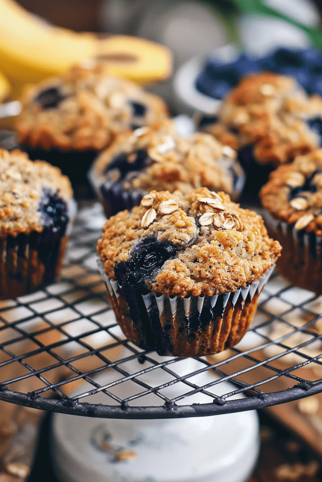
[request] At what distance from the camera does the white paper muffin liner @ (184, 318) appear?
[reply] Depth: 0.302 metres.
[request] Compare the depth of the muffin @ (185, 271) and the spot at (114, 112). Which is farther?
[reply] That's the spot at (114, 112).
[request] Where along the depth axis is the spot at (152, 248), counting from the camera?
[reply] I'd say 0.301 metres.
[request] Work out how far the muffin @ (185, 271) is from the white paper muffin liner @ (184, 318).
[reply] Around 0.021 metres, point to point.
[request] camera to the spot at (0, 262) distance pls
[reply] The depth is 0.343 metres.
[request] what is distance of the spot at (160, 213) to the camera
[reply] Estimated at 0.309 metres.
